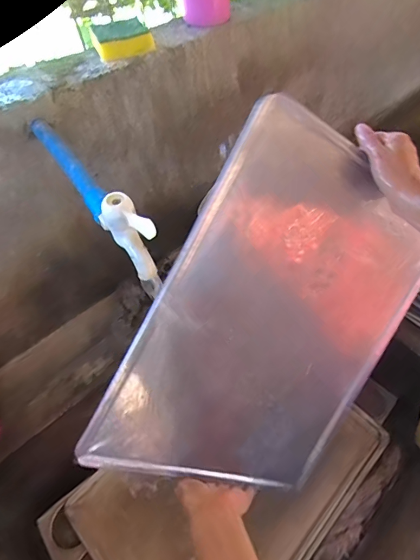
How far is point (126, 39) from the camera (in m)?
0.55
